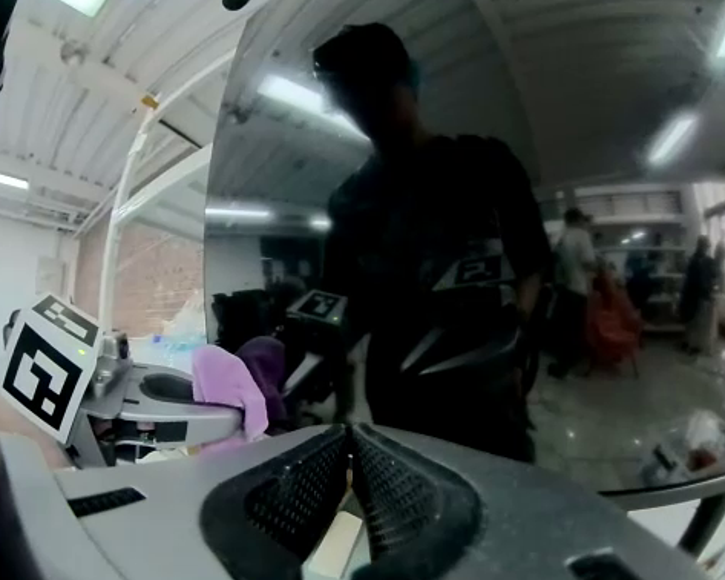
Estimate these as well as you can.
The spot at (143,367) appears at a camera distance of 16.2 centimeters.
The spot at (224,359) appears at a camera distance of 17.9 centimeters.
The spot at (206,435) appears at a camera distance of 14.2 centimeters.
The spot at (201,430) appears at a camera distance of 13.9 centimeters.
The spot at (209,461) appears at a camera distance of 5.4 centimeters.
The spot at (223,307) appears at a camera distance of 22.4 centimeters.
